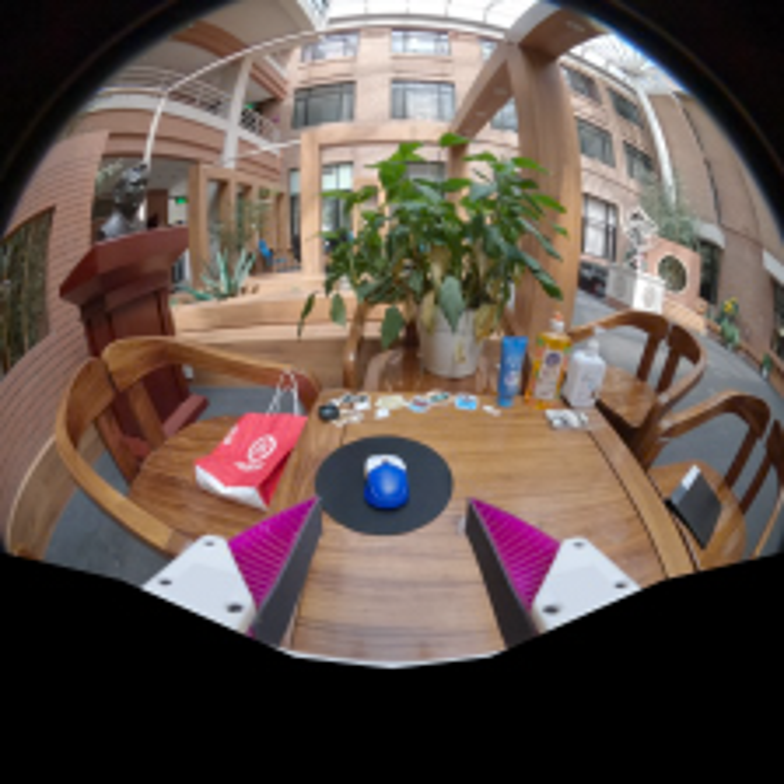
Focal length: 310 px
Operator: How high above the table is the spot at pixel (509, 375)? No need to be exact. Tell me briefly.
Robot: It's 8 cm up.
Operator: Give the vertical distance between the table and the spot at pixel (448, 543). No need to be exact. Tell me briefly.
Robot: Its height is 0 cm.
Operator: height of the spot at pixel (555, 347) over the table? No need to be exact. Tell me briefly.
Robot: It's 15 cm up.
